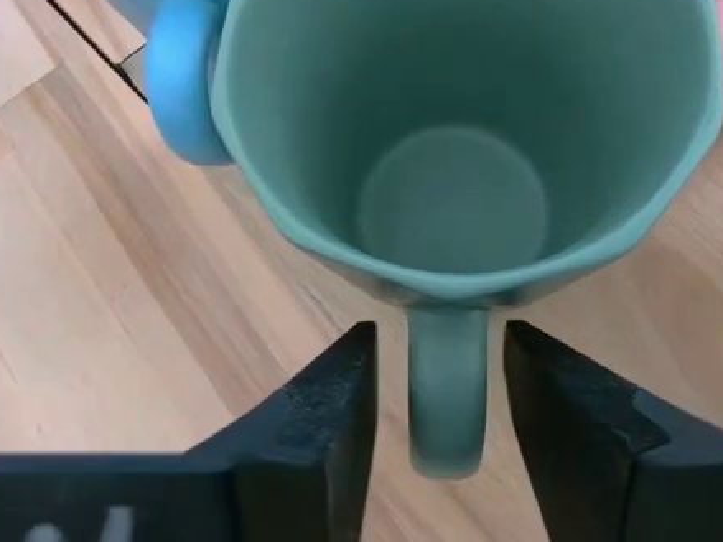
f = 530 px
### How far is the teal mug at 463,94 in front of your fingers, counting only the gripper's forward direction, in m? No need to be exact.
~0.05 metres

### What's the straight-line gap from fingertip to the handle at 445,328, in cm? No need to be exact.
~2 centimetres

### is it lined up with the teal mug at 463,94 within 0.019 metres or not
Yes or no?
no

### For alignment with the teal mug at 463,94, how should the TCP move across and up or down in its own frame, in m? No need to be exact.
right by 0.01 metres / up by 0.04 metres

